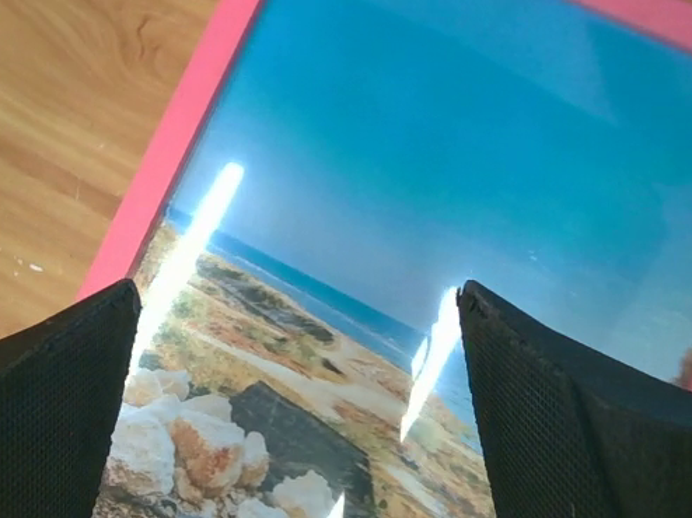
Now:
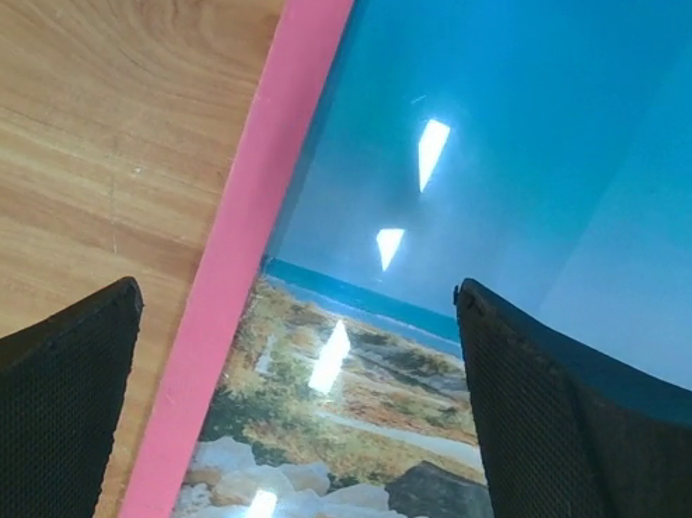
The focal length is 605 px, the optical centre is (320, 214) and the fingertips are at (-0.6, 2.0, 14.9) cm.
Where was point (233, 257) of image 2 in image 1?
[141, 204]
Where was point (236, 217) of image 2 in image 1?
[146, 176]
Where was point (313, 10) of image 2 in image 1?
[211, 52]
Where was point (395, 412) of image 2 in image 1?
[242, 335]
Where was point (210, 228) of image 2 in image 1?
[131, 178]
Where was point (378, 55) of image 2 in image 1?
[249, 82]
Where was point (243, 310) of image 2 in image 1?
[143, 241]
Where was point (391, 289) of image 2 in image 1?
[246, 237]
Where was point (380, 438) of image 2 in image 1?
[229, 356]
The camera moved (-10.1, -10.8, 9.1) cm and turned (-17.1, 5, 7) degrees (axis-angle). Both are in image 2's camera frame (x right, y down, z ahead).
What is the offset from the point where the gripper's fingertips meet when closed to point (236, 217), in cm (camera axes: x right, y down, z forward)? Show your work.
Same point in image 1: (146, 176)
Lens distortion: small
With the camera's turn undone = (146, 176) rotated by (17.1, -5, -7) degrees = (59, 9)
Shift in y = 9 − 217 = -208 px
Pixels from centre = 9 − 214 = -205 px
Depth = (focal length × move down − pixels from centre × move ahead) / shift = (605 × (-10.8) − (-205) × 9.1) / (-208) = (-6534 − (-1865.5)) / (-208) = -4668.5 / (-208) = 22.4 cm
Right of the camera = (x − centre x) × depth / focal length = (236 − 320) × 22.4 / 605 = -3.1 cm
Down from the camera = (y − centre y) × depth / focal length = (217 − 214) × 22.4 / 605 = 0.1 cm
From the fingertips = (right, down, depth) − fingertips = (-3.1, 0.1, 22.4) − (-0.6, 2.0, 14.9) = (-2.5, -1.9, 7.5) cm
Is that point where the fingertips would close? no
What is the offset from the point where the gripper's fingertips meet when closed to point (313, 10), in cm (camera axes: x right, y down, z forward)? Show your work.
Same point in image 1: (211, 52)
Lens distortion: small
With the camera's turn undone = (211, 52) rotated by (17.1, -5, -7) degrees = (102, -150)
Shift in x = 102 − 313 = -211 px
Pixels from centre = 102 − 320 = -218 px
Depth = (focal length × move right − pixels from centre × move ahead) / shift = (605 × (-10.1) − (-218) × 9.1) / (-211) = (-6110.5 − (-1983.8)) / (-211) = -4126.7 / (-211) = 19.6 cm
Right of the camera = (x − centre x) × depth / focal length = (313 − 320) × 19.6 / 605 = -0.2 cm
Down from the camera = (y − centre y) × depth / focal length = (10 − 214) × 19.6 / 605 = -6.6 cm
From the fingertips = (right, down, depth) − fingertips = (-0.2, -6.6, 19.6) − (-0.6, 2.0, 14.9) = (0.4, -8.6, 4.7) cm
Is that point where the fingertips would close? no
